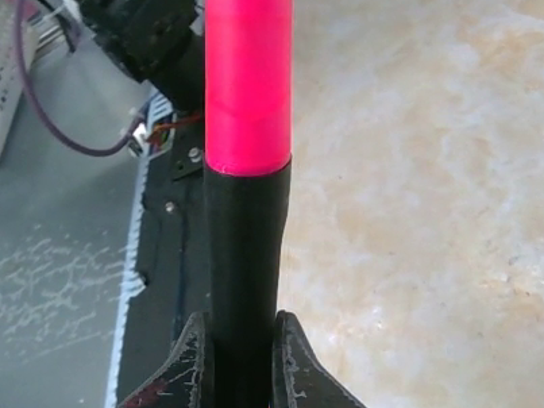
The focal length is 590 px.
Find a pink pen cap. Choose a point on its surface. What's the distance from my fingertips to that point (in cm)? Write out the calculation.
Where the fingertips would meet: at (249, 326), depth ≈ 14.9 cm
Pink pen cap: at (246, 4), depth ≈ 9.2 cm
Ahead = object depth - fingertip depth = 9.2 - 14.9 = -5.7 cm
Right of the fingertips ≈ 0.1 cm
Down from the fingertips ≈ -5.9 cm
Straight-line distance = √(ahead² + right² + down²) = √((-5.7)² + 0.1² + (-5.9)²) = 8.2 cm
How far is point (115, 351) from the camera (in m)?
0.47
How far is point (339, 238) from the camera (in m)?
0.41
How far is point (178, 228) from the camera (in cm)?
49.9
